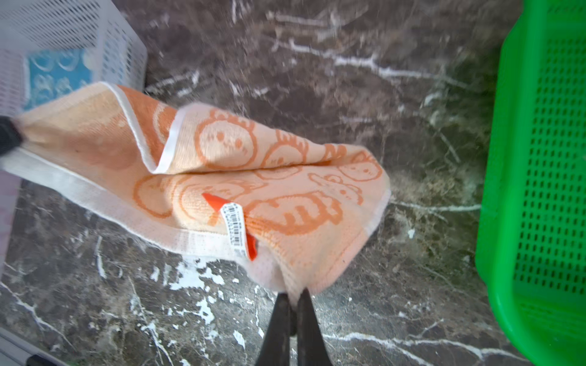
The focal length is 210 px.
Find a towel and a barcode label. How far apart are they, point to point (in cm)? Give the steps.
Towel: pixel (151, 164), depth ≈ 13.0 cm
Barcode label: pixel (233, 214), depth ≈ 9.9 cm
Difference in the image plane ≈ 6.6 cm
Depth difference = 13.0 - 9.9 = 3.1 cm
Straight-line distance = √(difference in the image plane² + depth difference²) = √(6.6² + 3.1²) = 7.3 cm
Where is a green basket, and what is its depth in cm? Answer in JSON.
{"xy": [532, 240], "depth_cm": 23.3}
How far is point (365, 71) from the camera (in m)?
0.303
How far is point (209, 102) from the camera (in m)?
0.364
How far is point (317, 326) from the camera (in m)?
0.070
